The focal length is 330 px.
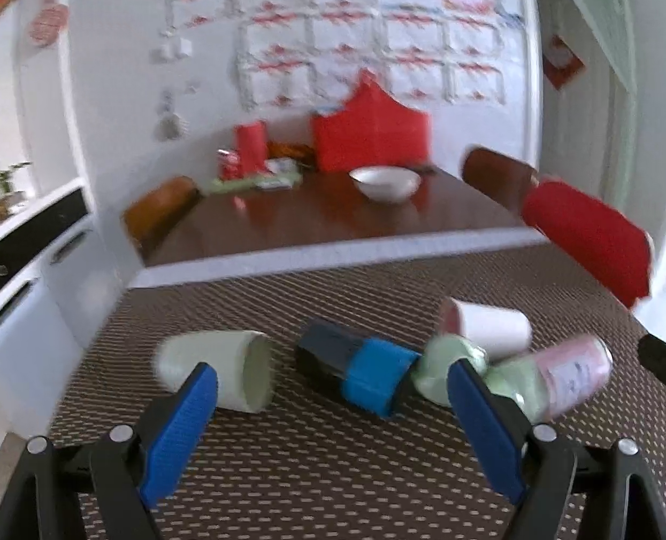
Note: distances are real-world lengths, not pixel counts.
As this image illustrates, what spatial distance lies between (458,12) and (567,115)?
1320mm

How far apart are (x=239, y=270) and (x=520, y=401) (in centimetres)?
48.3

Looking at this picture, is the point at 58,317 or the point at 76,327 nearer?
the point at 58,317

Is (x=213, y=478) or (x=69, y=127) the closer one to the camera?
(x=213, y=478)

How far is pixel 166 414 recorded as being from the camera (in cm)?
7.9

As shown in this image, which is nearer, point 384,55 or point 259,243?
point 259,243

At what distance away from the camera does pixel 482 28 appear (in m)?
1.059

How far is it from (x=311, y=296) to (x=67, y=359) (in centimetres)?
123.6

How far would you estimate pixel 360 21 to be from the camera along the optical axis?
1.044 m

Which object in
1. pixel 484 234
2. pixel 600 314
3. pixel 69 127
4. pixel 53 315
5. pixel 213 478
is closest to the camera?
pixel 213 478

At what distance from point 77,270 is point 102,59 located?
96.8cm

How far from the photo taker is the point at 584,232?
603 millimetres

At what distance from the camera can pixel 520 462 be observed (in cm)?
6.2

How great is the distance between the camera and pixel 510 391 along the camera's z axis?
229mm

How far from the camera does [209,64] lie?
1077 mm

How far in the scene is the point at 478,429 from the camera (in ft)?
0.280

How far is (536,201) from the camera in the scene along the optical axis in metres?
0.770

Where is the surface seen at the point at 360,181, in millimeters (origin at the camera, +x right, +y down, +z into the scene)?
(72, -228, 823)

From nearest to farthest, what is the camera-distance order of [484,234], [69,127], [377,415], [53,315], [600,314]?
[377,415], [600,314], [484,234], [53,315], [69,127]

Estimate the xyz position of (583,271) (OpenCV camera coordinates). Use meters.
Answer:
(0.459, 0.000, 0.475)

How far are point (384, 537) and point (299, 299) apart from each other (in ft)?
1.120

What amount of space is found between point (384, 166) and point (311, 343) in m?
0.976

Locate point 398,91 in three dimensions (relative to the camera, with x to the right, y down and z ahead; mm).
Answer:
(271, -745, 1205)
